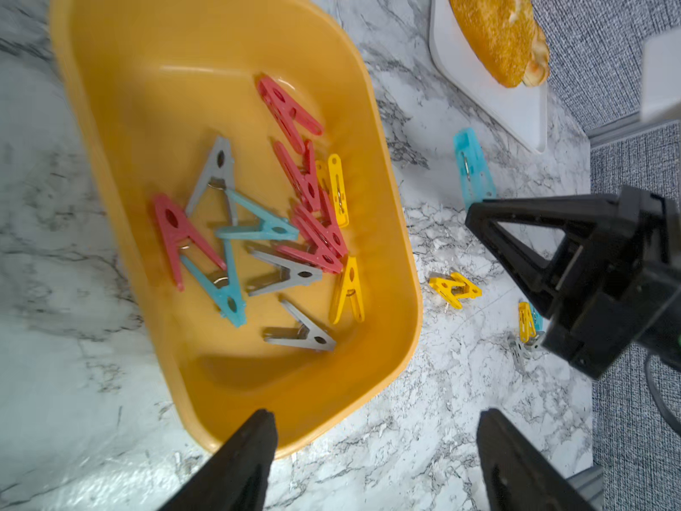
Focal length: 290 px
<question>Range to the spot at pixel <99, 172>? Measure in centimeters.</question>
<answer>Approximately 12.6 centimeters.</answer>
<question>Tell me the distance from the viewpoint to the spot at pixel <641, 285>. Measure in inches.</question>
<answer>I'd estimate 4.0 inches.</answer>
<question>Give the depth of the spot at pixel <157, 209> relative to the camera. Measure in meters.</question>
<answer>Maybe 0.178 meters.</answer>
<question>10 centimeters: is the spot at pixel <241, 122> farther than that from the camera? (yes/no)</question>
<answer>yes</answer>
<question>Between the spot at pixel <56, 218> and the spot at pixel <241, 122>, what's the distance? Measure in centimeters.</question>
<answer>My estimate is 11.6 centimeters.</answer>
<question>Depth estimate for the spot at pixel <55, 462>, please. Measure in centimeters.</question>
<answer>The camera is 15.9 centimeters from the spot at pixel <55, 462>.</answer>
